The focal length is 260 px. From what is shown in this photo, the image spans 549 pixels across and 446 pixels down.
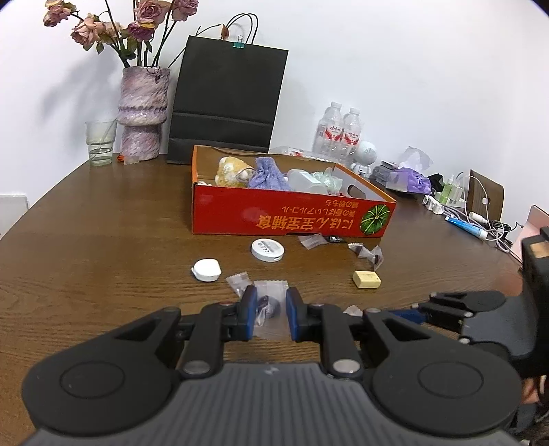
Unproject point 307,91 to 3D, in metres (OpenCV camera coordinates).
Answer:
(0.105, -0.420, 0.693)

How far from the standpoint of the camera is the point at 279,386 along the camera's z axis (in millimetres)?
52

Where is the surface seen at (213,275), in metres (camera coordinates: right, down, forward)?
(-0.060, 0.047, 0.254)

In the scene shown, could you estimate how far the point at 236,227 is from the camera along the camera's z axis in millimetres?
345

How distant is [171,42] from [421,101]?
89.2cm

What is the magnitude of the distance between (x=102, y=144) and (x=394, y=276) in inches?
25.97

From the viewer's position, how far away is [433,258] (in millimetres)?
414

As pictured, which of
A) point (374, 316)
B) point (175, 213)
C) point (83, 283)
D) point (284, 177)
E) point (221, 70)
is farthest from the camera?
point (221, 70)

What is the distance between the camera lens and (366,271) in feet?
1.02

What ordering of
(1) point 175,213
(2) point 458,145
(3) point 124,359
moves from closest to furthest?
(3) point 124,359 → (1) point 175,213 → (2) point 458,145

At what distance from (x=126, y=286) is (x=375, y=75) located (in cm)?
89.9

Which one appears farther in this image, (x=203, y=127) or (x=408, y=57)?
(x=408, y=57)

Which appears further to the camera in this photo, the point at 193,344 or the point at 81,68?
the point at 81,68

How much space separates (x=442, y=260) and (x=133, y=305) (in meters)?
0.50

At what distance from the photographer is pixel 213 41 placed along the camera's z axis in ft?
1.58

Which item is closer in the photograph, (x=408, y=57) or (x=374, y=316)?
(x=374, y=316)

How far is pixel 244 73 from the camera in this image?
536 millimetres

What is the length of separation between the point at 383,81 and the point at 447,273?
0.69 meters

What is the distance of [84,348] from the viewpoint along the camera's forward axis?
0.06m

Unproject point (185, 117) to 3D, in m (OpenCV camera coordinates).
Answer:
(-0.208, -0.270, 0.548)

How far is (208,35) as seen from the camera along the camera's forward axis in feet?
1.67

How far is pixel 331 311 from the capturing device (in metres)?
0.10

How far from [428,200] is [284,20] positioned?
0.72m
